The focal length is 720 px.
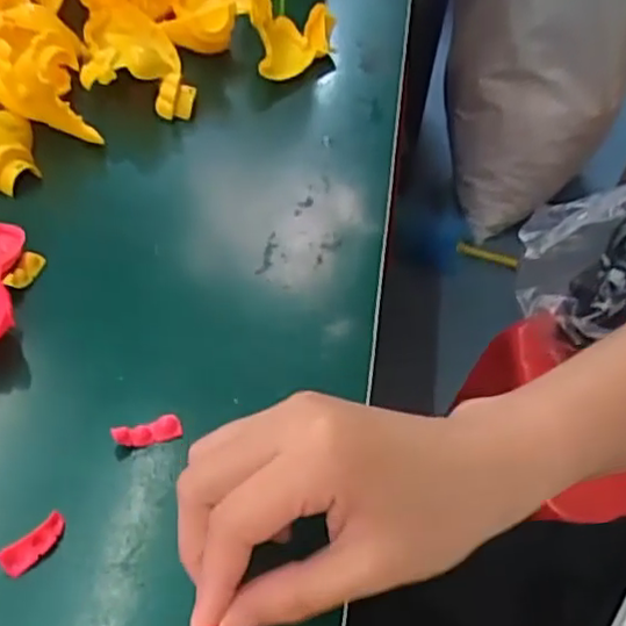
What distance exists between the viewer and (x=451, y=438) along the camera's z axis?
0.24 m

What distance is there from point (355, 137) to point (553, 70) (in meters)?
1.13

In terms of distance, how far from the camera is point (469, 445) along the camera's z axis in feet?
0.81

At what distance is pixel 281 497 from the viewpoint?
210 mm

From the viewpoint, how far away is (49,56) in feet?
1.49

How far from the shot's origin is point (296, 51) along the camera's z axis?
1.753 feet

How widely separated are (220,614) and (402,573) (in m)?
0.06

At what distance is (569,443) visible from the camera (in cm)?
27.6

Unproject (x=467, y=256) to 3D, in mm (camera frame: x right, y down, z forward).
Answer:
(308, -87, 1552)

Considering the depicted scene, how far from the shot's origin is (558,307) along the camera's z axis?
687mm

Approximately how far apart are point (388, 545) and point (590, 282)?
524 millimetres

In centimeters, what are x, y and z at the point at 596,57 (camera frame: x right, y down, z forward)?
(52.5, -44.2, 155.1)

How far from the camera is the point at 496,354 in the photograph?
75.1cm

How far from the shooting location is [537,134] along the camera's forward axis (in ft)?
5.03

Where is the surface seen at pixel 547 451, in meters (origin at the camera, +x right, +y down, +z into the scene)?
(0.087, 0.055, 0.270)
